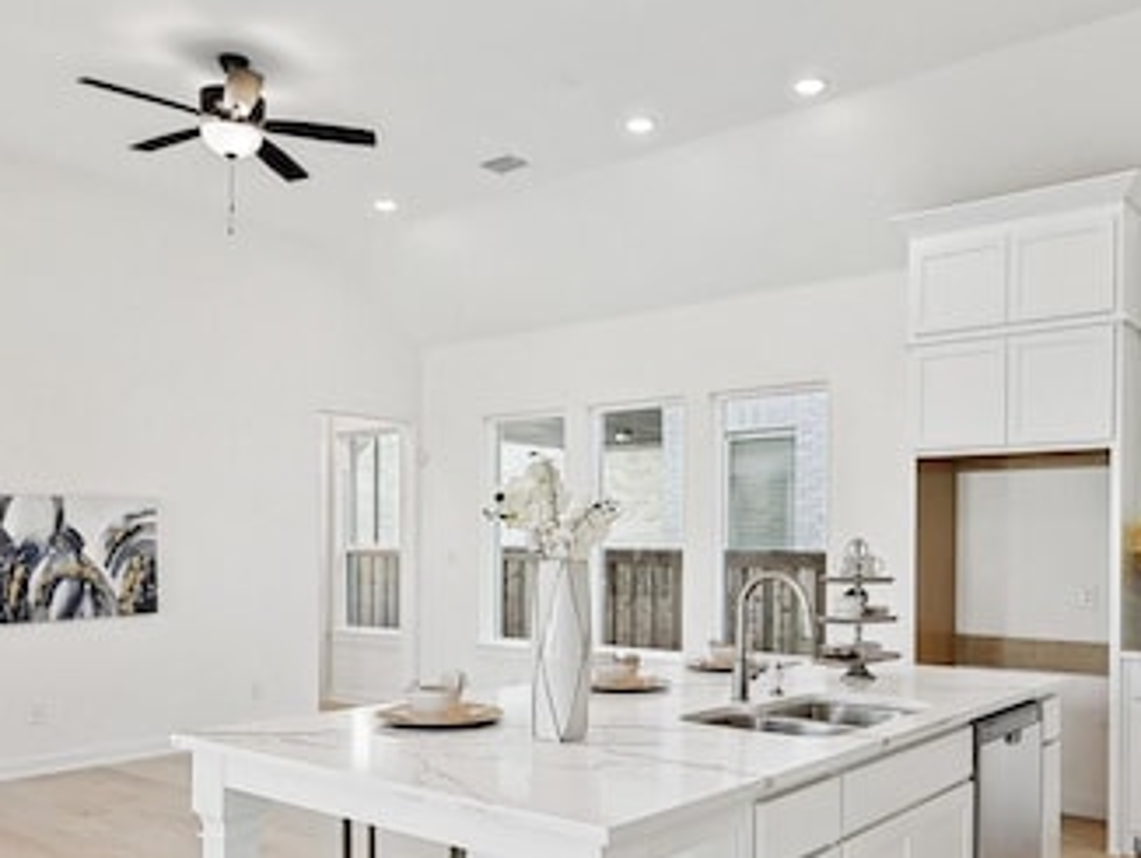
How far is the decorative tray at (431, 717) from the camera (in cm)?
255.0
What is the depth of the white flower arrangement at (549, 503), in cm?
235.0
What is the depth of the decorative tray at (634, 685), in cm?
318.4
